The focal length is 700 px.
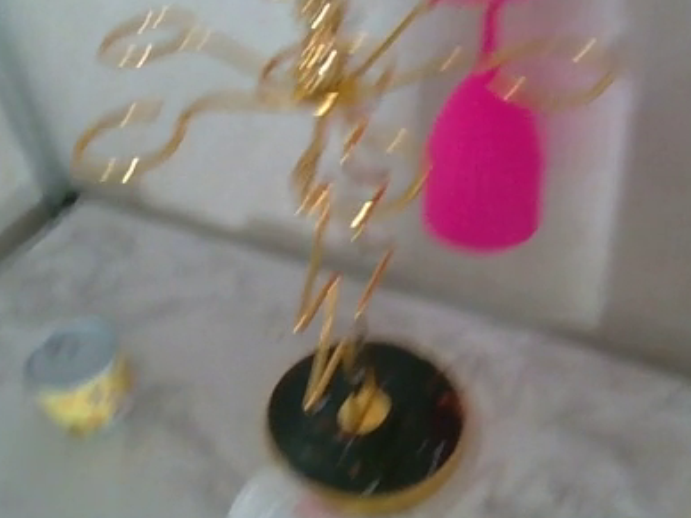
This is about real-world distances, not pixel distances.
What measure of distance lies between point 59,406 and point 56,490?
0.215 feet

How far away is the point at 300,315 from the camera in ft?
2.106

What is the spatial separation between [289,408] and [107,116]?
1.281ft

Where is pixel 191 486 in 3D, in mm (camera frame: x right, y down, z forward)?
(-117, 173, 514)

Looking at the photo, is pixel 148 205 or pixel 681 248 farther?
pixel 148 205

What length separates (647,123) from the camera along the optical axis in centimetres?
47.1

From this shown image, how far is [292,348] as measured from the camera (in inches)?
24.10

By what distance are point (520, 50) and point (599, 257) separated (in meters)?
0.174

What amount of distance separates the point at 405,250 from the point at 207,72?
23.7cm

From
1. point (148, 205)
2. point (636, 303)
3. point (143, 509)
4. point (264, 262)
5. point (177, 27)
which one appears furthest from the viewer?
point (148, 205)

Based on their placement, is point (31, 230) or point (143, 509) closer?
point (143, 509)

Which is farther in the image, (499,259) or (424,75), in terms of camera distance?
(499,259)

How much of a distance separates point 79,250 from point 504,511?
1.696 ft

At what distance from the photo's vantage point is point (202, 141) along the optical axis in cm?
68.9

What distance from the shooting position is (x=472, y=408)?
21.59 inches

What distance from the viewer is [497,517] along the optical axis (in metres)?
0.477

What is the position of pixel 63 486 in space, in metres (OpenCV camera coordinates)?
(-0.221, 0.178, 0.522)

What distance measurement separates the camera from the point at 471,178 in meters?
0.451

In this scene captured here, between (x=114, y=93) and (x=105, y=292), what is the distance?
202 millimetres

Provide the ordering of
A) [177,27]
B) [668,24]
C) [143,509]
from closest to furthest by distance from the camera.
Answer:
[668,24] < [143,509] < [177,27]

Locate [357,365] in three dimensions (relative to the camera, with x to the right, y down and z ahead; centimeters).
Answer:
(0.9, 8.7, 56.3)

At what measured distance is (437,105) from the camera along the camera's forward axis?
1.760 ft

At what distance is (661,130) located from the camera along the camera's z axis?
0.469 metres
